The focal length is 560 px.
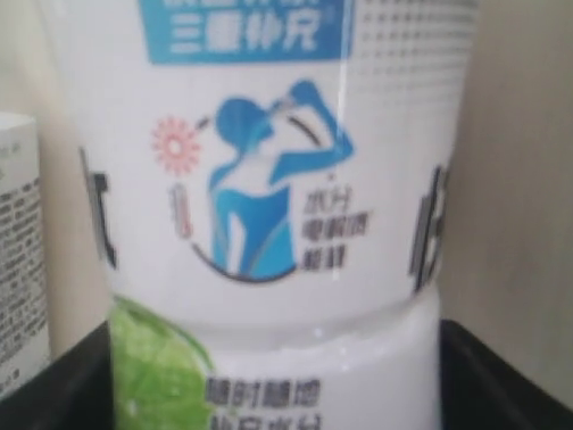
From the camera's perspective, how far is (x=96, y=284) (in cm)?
14.7

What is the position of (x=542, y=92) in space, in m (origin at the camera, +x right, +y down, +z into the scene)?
(0.054, -0.026, 0.119)

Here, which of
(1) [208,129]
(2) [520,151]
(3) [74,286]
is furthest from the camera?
(3) [74,286]

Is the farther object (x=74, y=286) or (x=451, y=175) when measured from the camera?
(x=74, y=286)

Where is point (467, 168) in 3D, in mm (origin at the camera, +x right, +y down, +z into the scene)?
(40, -10, 125)

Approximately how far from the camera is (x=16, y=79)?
13.6 cm

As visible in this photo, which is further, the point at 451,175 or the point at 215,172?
the point at 451,175

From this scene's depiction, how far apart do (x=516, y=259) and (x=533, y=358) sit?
2.5 cm

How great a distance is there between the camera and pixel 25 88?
13.6 centimetres

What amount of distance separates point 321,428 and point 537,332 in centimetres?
8.1

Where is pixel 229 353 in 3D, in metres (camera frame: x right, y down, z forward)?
(-0.007, 0.018, 0.073)

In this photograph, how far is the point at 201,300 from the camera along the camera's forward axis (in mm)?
72

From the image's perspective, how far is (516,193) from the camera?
125 mm

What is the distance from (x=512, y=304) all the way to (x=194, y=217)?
0.303 ft

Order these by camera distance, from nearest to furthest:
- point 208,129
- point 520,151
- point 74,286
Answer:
point 208,129, point 520,151, point 74,286

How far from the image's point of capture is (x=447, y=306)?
13.5 cm

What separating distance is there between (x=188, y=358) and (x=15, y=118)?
8.7cm

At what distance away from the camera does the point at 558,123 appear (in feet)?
0.394

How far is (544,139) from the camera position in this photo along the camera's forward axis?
12.1 cm

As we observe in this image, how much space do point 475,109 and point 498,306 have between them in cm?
4.6

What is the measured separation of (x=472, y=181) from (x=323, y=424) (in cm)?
7.3

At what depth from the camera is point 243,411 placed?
0.236 ft

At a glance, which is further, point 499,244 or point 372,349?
point 499,244
